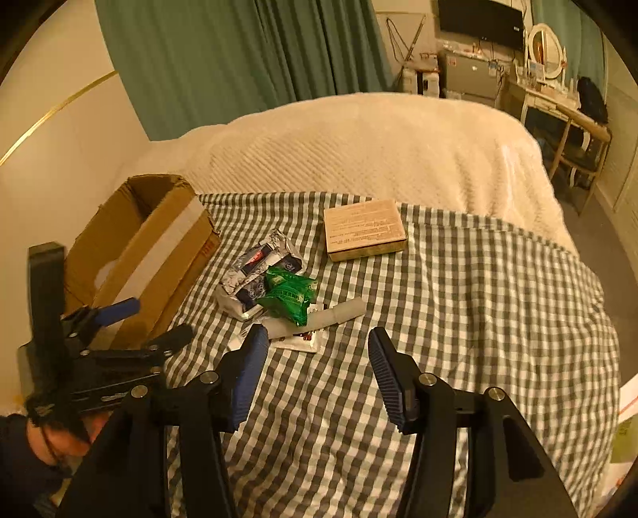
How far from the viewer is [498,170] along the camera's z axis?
0.330 meters

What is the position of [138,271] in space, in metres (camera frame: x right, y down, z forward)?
(-0.227, 0.004, 0.251)

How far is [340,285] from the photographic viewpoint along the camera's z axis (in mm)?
309

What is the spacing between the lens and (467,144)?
1.209 ft

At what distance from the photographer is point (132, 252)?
0.238 meters

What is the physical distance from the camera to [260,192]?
1.439 feet

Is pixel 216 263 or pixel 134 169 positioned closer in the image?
pixel 216 263

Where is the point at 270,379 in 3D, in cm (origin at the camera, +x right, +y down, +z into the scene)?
(-5.4, 12.7, 25.5)

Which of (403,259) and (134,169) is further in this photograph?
(134,169)

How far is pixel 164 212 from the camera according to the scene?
27.2 centimetres

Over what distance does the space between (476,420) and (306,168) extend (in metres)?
0.431

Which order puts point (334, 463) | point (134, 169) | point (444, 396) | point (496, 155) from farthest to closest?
point (134, 169) > point (496, 155) > point (334, 463) > point (444, 396)

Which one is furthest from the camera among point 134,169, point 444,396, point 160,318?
point 134,169

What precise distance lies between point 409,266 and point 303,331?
0.500ft

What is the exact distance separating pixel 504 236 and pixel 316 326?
273mm

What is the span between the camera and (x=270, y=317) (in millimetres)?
280

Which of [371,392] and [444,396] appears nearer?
[444,396]

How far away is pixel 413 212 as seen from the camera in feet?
1.092

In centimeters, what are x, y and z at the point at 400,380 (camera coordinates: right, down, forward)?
(3.1, 4.3, 8.3)

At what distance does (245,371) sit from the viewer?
88 millimetres

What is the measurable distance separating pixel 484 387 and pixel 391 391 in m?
0.195

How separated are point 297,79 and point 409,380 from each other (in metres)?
2.465

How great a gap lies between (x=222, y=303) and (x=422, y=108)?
1.779ft
